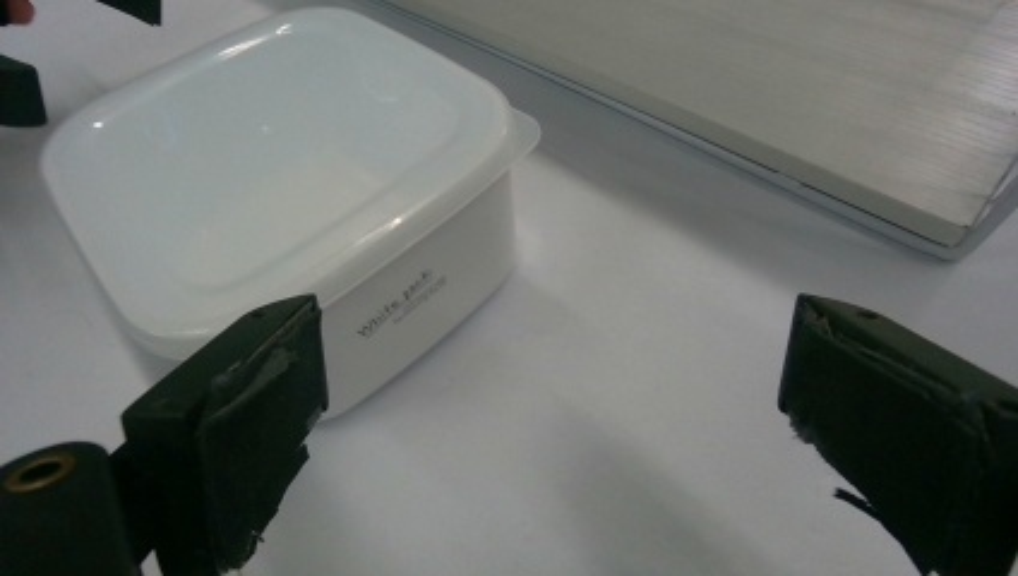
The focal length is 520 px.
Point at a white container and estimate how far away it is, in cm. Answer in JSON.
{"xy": [193, 162], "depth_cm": 15.4}
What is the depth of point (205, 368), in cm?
6.7
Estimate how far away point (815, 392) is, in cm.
8.2
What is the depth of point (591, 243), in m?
0.196
